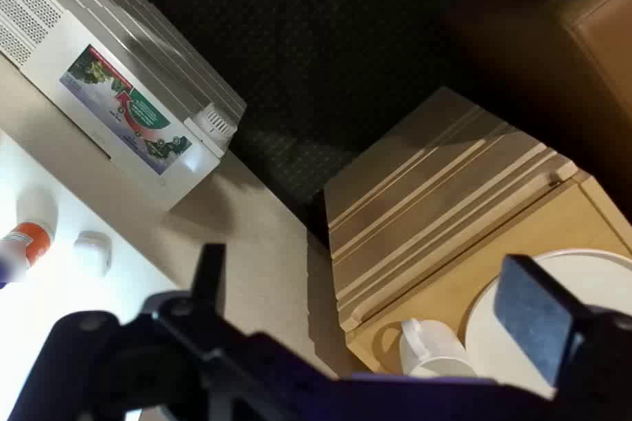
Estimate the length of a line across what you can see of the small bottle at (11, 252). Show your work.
Physical size ≈ 4.3 cm
Edge pixels: (1, 240), (26, 269)
Size in the image = √((26 - 1)² + (269 - 240)²) = 38 px
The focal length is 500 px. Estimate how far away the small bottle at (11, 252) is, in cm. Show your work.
Depth = focal length × physical size / size in the image = 500 × 4.3 / 38 = 56.6 cm
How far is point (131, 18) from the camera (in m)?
0.91
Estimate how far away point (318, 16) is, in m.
1.27
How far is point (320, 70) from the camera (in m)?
1.32
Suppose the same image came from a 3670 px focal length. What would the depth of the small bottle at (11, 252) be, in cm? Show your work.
Depth = focal length × physical size / size in the image = 3670 × 4.3 / 38 = 415.3 cm
